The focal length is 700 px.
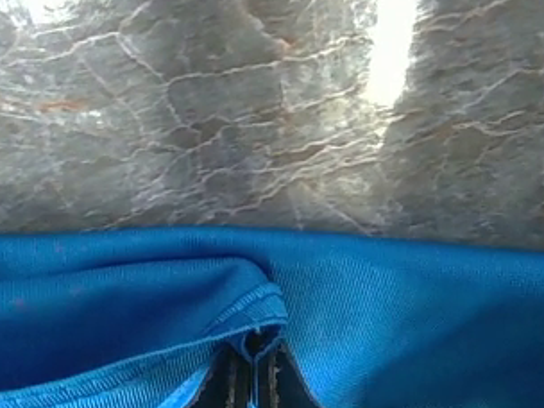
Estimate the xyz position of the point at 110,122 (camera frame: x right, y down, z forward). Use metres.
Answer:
(-0.026, -0.013, 0.115)

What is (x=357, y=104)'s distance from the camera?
11.6cm

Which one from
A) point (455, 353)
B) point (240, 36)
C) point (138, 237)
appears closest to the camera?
point (240, 36)

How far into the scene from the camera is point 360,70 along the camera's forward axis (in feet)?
0.37

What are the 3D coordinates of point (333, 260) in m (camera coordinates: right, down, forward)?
(0.012, 0.011, 0.132)

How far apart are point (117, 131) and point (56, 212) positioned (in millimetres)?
21

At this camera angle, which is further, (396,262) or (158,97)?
(396,262)

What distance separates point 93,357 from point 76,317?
0.01 metres

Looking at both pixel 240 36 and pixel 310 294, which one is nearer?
pixel 240 36

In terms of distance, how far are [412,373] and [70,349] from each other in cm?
7.3

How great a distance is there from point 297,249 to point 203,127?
0.03m

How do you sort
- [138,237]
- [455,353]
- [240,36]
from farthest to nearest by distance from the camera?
1. [455,353]
2. [138,237]
3. [240,36]

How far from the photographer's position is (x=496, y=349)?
5.80 inches

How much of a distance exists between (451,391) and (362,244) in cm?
4.8

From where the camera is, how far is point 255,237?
12.9 cm

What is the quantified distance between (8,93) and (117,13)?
0.02m

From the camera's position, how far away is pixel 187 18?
0.346 ft

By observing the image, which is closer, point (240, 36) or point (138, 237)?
point (240, 36)

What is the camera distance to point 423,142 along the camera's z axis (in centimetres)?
12.2

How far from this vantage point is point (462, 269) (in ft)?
0.44

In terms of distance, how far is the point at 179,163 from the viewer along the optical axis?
12.1 centimetres

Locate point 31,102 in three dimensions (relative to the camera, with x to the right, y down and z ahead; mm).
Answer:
(-38, -16, 112)

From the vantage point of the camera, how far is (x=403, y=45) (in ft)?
0.36
